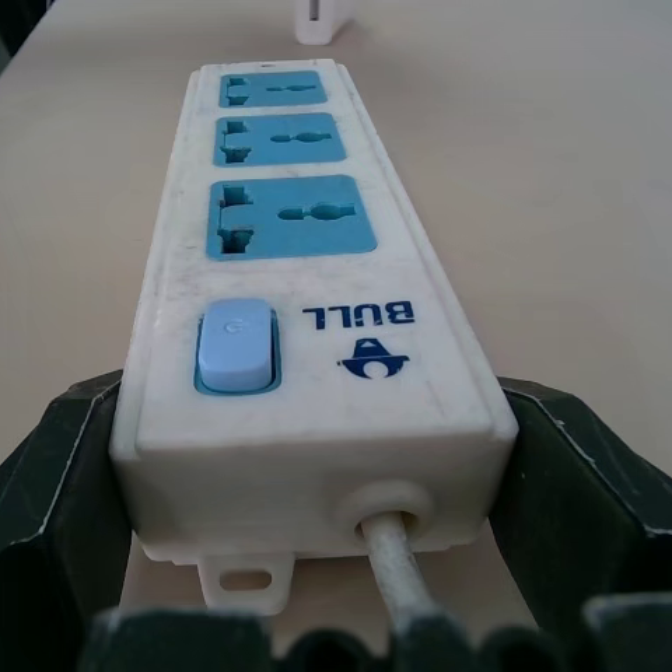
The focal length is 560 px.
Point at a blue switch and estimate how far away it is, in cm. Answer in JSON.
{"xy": [234, 357], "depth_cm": 7.9}
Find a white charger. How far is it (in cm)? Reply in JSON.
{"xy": [310, 395], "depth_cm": 7.7}
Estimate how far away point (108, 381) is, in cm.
8.6
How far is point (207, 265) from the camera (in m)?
0.10
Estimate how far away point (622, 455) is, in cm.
6.5
